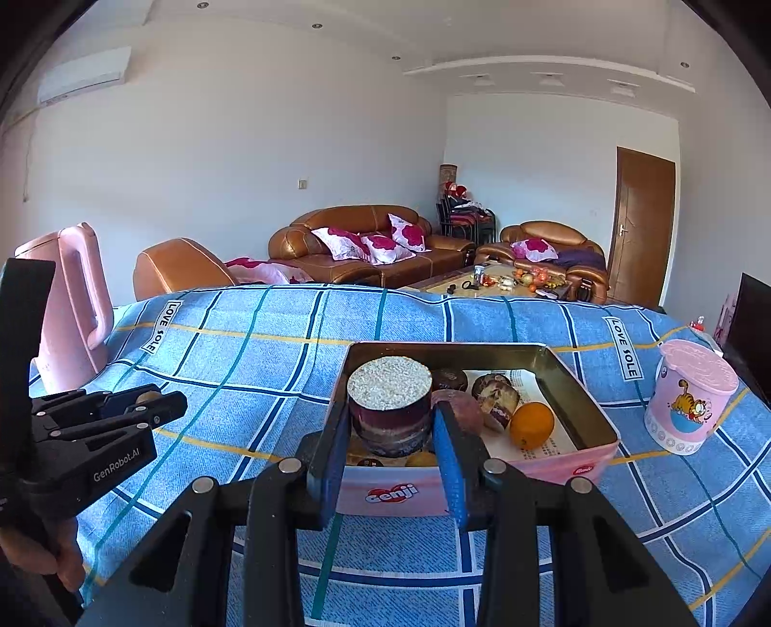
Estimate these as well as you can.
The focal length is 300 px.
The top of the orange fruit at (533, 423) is 0.03 m above the tabletop.
